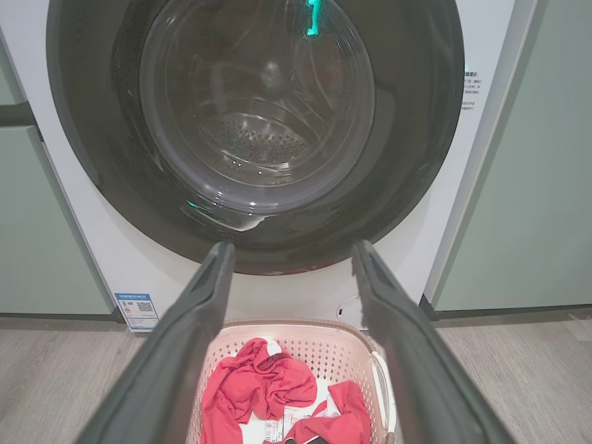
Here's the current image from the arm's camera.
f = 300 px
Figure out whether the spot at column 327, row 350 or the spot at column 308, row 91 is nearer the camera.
spot at column 308, row 91
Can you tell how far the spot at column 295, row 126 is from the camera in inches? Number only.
16.7
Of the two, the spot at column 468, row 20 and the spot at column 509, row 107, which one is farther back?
spot at column 509, row 107
